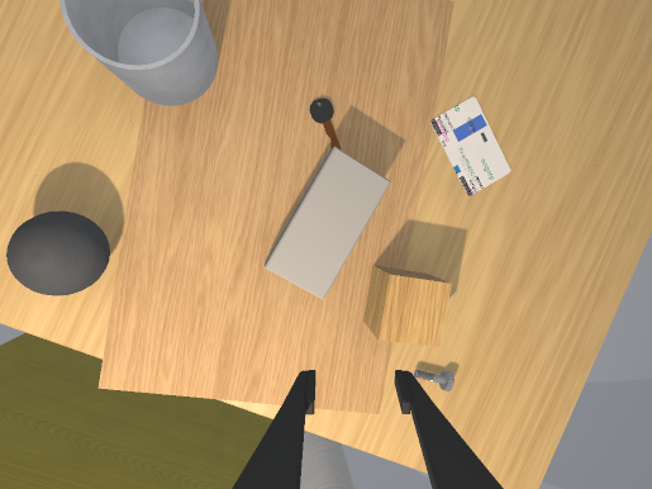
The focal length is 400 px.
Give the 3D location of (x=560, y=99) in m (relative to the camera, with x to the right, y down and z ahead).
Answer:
(0.245, -0.152, 0.402)

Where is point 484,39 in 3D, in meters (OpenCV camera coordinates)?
(0.159, -0.205, 0.387)

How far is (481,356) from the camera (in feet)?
1.36

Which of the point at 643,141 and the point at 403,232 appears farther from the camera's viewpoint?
the point at 643,141

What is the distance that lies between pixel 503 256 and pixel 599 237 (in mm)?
115

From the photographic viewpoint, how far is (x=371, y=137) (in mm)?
380

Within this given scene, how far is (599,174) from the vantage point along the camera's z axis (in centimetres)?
41.6

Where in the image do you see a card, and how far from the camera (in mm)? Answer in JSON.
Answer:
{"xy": [470, 146], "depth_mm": 393}

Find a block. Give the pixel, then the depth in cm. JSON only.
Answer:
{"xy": [327, 223], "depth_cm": 33.5}

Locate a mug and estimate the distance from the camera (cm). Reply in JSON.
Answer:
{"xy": [143, 14], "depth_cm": 34.2}

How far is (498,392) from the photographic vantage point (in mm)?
422

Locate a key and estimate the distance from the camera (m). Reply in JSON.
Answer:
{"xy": [324, 118], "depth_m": 0.370}

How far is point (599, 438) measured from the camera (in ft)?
4.65

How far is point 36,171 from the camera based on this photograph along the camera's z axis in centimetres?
34.6

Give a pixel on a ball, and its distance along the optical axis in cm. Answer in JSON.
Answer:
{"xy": [58, 254], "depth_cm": 29.4}

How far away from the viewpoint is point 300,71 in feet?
1.20

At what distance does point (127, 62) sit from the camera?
1.127 feet

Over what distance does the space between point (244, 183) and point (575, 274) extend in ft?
1.18

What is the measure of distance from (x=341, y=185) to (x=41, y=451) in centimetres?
68.1

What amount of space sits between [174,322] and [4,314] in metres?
0.14

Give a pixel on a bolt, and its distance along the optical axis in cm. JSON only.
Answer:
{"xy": [441, 379], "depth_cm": 39.7}
